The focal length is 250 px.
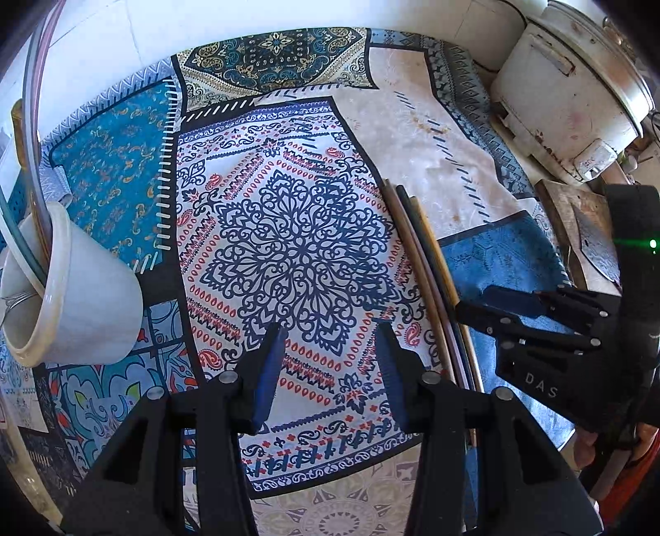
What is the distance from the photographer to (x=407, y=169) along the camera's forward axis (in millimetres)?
213

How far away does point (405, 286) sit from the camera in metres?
0.18

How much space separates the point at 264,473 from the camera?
121mm

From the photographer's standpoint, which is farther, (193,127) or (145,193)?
(193,127)

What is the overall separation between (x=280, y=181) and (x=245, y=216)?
0.136 ft

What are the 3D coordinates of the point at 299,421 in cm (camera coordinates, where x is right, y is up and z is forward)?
(-1.9, -9.8, 13.8)

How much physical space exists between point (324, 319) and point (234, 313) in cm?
5.9

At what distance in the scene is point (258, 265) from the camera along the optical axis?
0.550 ft

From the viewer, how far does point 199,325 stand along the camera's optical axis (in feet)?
0.48

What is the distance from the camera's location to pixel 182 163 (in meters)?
0.19

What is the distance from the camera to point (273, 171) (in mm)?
195

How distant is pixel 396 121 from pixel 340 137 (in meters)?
0.07

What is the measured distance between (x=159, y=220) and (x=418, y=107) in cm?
30.9

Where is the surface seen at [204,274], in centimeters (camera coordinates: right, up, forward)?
(-8.7, -0.6, 16.0)

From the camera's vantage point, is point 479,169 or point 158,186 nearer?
point 158,186

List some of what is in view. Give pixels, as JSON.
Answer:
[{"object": "white tiled wall", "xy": [123, 41]}, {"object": "white rice cooker", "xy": [569, 90]}, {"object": "wooden board", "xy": [565, 215]}, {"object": "white ceramic cup", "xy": [78, 297]}]

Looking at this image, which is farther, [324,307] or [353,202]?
[353,202]

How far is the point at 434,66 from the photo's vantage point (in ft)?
0.84
